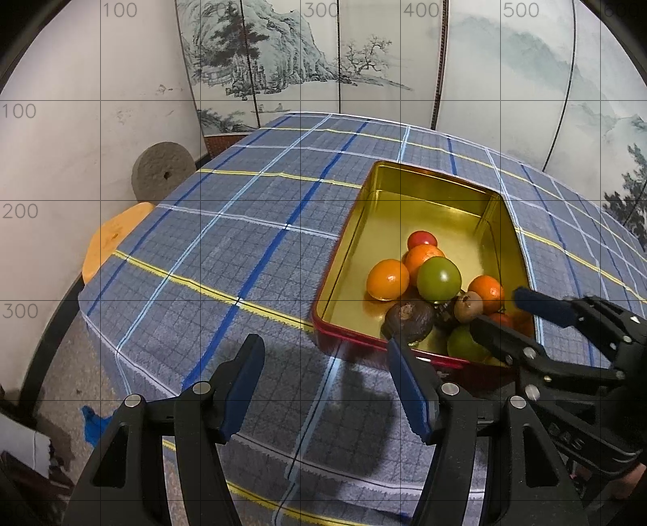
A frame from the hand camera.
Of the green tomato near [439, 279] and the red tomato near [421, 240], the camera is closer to the green tomato.
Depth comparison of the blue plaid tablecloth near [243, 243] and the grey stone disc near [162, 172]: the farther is the grey stone disc.
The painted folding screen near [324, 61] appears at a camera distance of 84.3 centimeters.
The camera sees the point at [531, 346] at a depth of 9.3 centimeters.
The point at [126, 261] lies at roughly 26.6 centimeters from the camera.
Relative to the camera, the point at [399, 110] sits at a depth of 81.7 centimeters.
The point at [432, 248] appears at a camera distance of 20.7 centimeters.
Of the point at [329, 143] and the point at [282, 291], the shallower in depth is the point at [282, 291].
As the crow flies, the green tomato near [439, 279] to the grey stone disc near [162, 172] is 162.2 centimeters.
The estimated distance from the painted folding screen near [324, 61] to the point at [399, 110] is 44.6 centimeters.
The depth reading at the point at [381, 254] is 25.5 centimeters.
